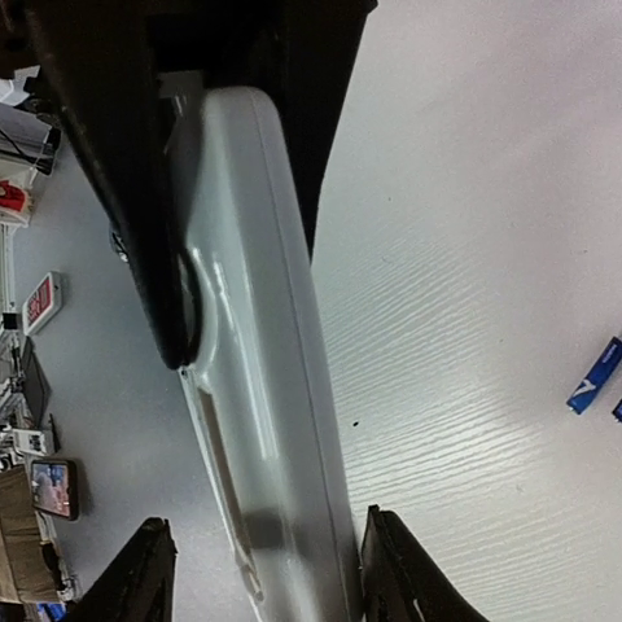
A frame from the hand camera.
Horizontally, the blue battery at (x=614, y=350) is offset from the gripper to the right.
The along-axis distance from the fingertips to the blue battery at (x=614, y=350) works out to 3.3 inches.
